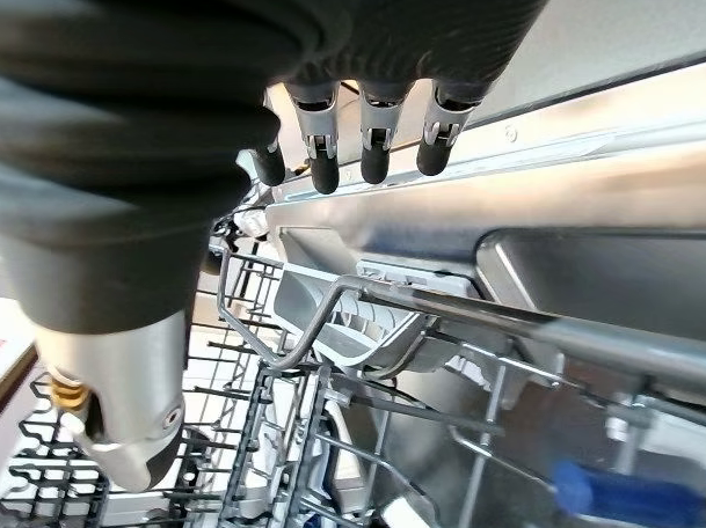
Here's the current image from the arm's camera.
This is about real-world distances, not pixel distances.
The distance from the point at (422, 189) to the point at (552, 215) is 7.2 centimetres.
The z-distance from the camera to the point at (552, 215) is 16.1 centimetres.
Taking the point at (53, 19) as the reference, the point at (450, 8) is farther away by 2.9 centimetres.
Between the point at (126, 358) and the point at (422, 189), the more distant from the lens is the point at (422, 189).
From the point at (483, 178) to the point at (126, 358) it is 16.5 centimetres.
The point at (114, 295) lies at roughly 5.9 centimetres from the camera.
The vector from the point at (450, 8) to the point at (53, 19) has a length of 5.8 centimetres.
